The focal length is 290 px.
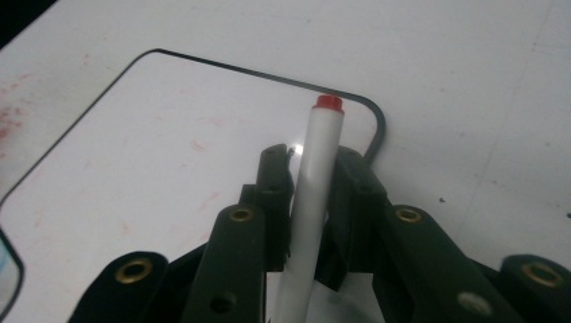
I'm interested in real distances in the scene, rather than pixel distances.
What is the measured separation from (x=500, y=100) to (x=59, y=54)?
1.211 ft

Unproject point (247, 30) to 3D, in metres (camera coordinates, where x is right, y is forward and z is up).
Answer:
(-0.027, 0.207, 0.093)

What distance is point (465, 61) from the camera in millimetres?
137

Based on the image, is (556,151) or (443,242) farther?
(556,151)

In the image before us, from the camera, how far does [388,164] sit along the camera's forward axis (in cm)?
12.3

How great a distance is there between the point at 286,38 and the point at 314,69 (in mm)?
39

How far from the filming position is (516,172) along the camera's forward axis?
10.6cm

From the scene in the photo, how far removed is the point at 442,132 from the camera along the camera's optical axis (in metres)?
0.123

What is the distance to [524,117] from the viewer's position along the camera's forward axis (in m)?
0.115

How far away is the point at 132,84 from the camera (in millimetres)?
213

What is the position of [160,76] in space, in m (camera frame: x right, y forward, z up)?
(-0.088, 0.206, 0.060)

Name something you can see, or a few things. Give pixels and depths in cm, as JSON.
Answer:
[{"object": "white cylindrical plastic marker", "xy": [317, 167], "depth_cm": 8.6}]

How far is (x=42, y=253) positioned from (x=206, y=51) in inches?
6.20

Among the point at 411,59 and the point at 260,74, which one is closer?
the point at 411,59

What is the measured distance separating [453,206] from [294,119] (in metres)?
0.079

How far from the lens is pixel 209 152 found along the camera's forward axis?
0.154 meters

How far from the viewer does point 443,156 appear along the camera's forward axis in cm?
11.7

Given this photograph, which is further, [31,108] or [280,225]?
[31,108]
